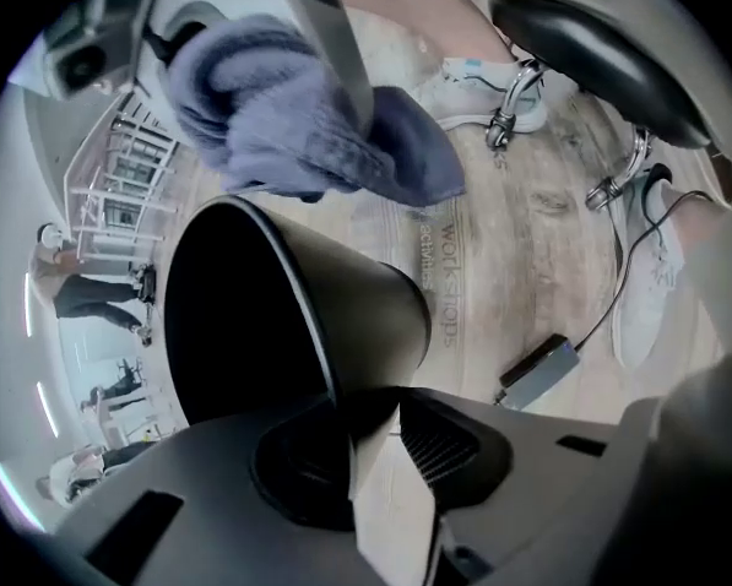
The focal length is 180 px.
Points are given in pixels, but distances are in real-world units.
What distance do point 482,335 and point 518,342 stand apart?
0.187 feet

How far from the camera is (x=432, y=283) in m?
0.276

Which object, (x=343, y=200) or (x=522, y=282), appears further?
(x=343, y=200)

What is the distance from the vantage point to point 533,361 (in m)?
0.191

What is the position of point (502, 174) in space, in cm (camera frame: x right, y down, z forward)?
(21.6, -19.4, 22.6)

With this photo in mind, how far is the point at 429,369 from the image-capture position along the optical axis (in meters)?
0.274

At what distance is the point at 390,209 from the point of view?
1.001 ft

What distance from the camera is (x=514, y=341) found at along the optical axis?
0.728 ft

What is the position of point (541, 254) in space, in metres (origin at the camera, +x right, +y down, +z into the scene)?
(0.258, -0.060, 0.206)

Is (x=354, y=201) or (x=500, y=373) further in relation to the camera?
(x=354, y=201)

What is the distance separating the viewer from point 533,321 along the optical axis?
0.210 meters

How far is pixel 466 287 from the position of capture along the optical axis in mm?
254

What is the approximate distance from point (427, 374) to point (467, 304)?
129mm

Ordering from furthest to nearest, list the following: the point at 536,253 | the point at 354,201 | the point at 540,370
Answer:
the point at 354,201 → the point at 536,253 → the point at 540,370

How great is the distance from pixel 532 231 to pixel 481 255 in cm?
9.3

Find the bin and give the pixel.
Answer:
(353,310)

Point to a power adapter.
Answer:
(536, 369)

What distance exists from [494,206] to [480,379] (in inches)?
10.69

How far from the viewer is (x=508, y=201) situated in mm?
225
